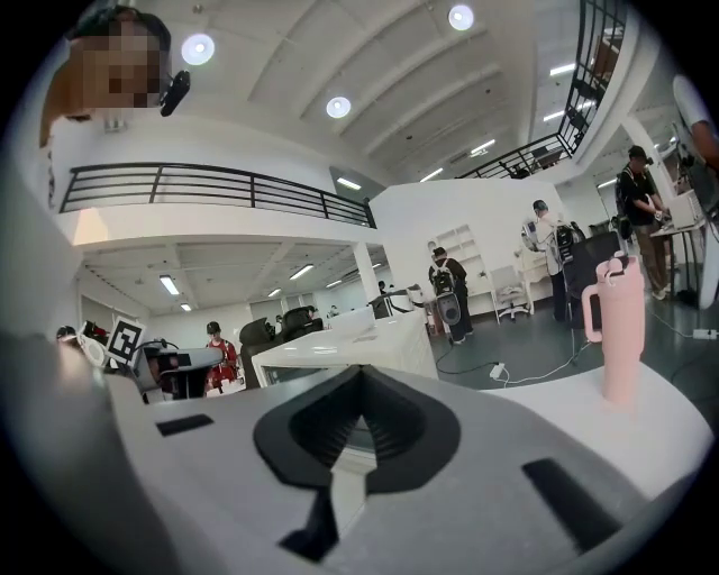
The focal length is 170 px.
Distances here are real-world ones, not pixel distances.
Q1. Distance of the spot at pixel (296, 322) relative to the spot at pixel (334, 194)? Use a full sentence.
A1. The segment joining the spot at pixel (334, 194) and the spot at pixel (296, 322) has a length of 3.58 metres.

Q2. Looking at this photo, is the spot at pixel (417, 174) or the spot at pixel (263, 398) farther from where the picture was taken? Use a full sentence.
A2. When the spot at pixel (417, 174) and the spot at pixel (263, 398) are compared by camera distance, the farther is the spot at pixel (417, 174).

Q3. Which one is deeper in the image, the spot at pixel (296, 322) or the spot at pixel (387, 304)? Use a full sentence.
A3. When the spot at pixel (387, 304) and the spot at pixel (296, 322) are compared by camera distance, the farther is the spot at pixel (387, 304).

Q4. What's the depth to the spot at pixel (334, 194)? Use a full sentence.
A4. The distance from the camera to the spot at pixel (334, 194) is 3.89 metres.

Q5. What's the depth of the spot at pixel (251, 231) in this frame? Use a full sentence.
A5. The spot at pixel (251, 231) appears at a camera distance of 2.16 metres.

